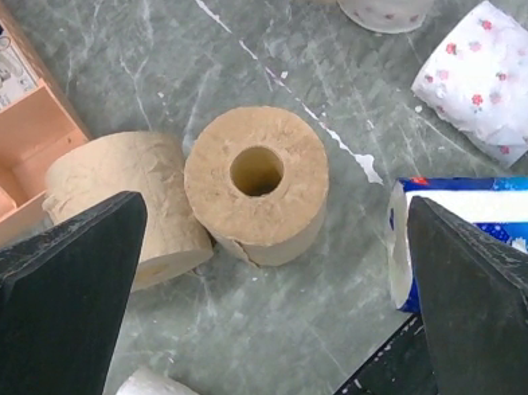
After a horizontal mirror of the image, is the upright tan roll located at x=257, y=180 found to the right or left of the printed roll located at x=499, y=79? right
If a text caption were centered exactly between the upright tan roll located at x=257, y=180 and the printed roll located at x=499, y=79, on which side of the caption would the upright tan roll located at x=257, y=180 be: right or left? left
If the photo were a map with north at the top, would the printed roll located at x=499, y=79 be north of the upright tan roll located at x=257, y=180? yes
